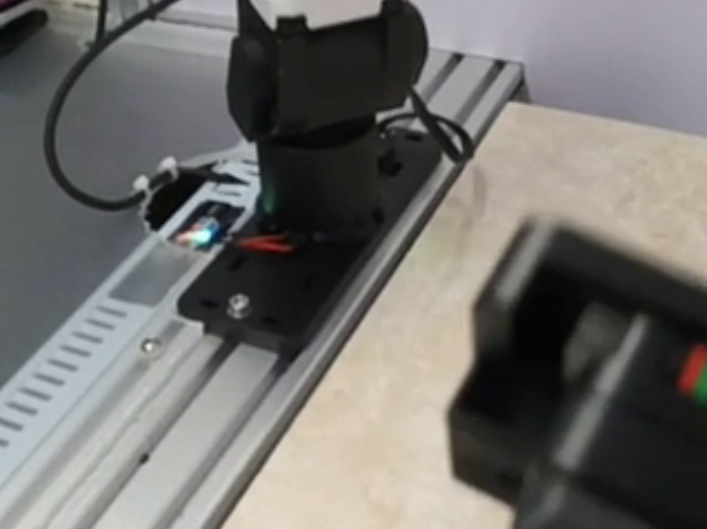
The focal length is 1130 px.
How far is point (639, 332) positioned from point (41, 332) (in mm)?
469

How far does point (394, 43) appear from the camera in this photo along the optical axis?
524 mm

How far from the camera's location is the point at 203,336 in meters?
0.541

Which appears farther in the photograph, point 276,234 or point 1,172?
point 1,172

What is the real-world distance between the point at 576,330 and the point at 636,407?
17 millimetres

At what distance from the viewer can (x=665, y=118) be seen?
29.04 inches

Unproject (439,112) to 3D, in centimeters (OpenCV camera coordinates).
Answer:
(5.4, -9.5, 71.3)

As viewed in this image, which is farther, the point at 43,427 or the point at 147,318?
the point at 147,318

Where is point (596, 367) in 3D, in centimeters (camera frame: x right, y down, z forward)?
(2.6, 1.1, 11.9)

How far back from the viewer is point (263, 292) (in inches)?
21.77

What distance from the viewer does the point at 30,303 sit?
567 mm

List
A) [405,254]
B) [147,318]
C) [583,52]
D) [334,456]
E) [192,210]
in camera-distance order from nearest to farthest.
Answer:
[334,456], [147,318], [405,254], [192,210], [583,52]

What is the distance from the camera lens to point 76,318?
1.824 ft

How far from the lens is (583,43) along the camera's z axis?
73.5 centimetres

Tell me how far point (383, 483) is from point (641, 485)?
1.190 ft

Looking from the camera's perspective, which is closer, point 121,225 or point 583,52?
point 121,225

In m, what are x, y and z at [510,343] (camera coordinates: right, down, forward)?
(0.018, 0.009, 0.129)

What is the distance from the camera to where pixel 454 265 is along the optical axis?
0.583 meters

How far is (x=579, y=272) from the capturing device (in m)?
0.124

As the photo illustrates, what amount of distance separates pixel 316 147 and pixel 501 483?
418mm

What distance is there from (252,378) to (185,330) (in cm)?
4.9

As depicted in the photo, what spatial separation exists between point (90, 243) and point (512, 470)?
49.6 cm

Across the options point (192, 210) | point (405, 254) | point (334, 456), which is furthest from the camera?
point (192, 210)
